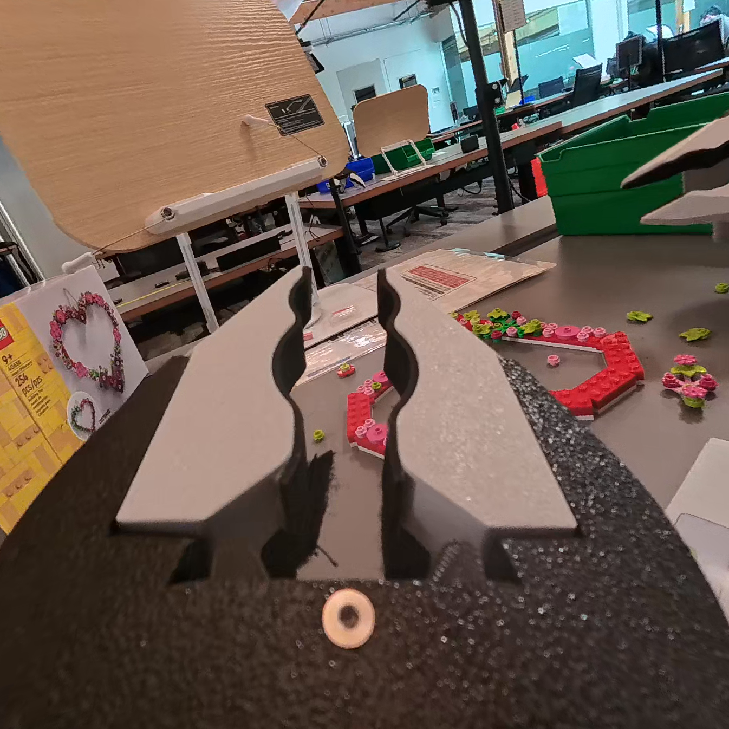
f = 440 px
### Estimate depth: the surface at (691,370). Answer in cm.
approx. 25.4cm

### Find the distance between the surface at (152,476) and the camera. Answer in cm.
approx. 7.0cm

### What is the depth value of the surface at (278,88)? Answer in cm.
approx. 46.5cm

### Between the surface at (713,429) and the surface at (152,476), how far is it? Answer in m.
approx. 0.255m

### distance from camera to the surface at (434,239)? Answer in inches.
approx. 150.7in

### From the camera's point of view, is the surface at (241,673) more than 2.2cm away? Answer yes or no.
yes

